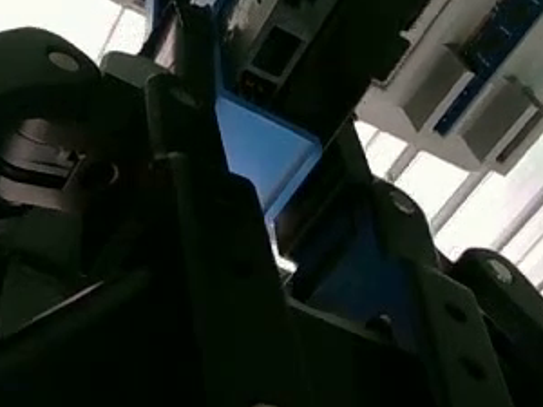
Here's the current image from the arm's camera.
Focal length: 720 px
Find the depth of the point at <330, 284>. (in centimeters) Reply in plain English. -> The depth of the point at <330, 284> is 12.5cm.
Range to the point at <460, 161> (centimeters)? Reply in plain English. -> The depth of the point at <460, 161> is 35.8cm.
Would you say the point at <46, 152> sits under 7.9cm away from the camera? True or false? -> False.
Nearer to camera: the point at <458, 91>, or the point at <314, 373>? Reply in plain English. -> Comparing the point at <458, 91> with the point at <314, 373>, the nearer to the camera is the point at <314, 373>.
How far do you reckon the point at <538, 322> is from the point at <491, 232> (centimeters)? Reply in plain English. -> The 3D distance between the point at <538, 322> and the point at <491, 232> comes to 29.5cm.
